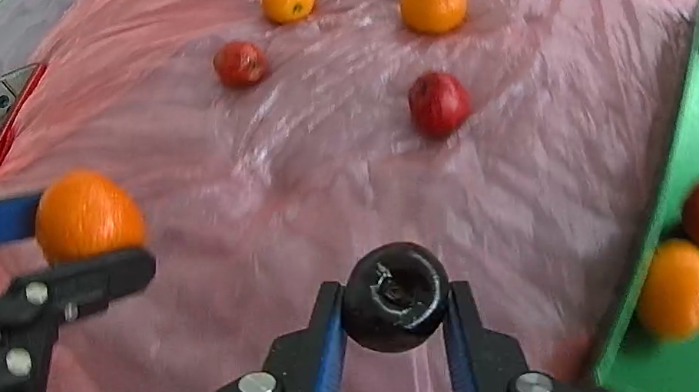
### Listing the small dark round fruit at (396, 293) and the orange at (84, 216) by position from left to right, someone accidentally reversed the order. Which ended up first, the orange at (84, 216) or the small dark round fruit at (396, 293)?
the small dark round fruit

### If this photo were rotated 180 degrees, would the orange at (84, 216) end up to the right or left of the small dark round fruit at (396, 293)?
right

